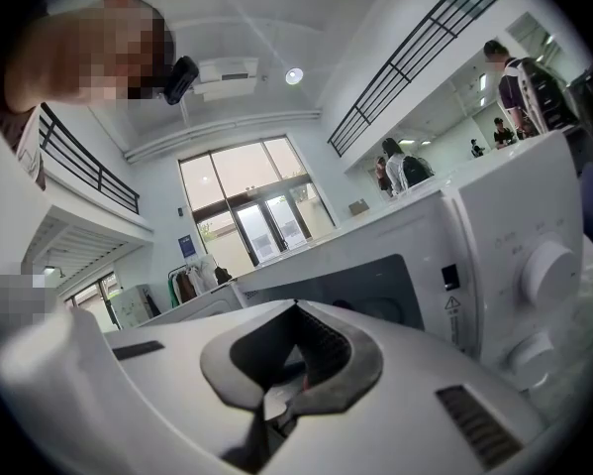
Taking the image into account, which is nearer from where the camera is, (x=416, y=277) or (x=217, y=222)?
(x=416, y=277)

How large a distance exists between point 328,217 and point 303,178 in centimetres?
140.9

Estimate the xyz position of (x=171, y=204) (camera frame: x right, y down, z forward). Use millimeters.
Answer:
(-2914, -729, 2864)

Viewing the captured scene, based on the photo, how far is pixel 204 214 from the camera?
3305mm

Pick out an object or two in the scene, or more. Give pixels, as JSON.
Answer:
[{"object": "balcony railing", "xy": [409, 68]}]

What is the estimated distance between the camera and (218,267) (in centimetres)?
278.1

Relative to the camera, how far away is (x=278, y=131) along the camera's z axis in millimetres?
4058

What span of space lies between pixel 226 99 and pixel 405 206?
516.7 cm

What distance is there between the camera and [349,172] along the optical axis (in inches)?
177.63

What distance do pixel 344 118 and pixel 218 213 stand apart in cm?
440.3

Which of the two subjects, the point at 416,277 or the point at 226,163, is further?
the point at 226,163

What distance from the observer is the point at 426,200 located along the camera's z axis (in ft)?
0.26

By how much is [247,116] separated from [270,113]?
28.48 inches

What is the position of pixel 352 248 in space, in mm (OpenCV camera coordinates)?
(48, 10, 123)

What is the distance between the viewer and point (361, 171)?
15.406 feet

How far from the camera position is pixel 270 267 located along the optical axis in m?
0.20

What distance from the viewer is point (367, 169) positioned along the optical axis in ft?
15.65
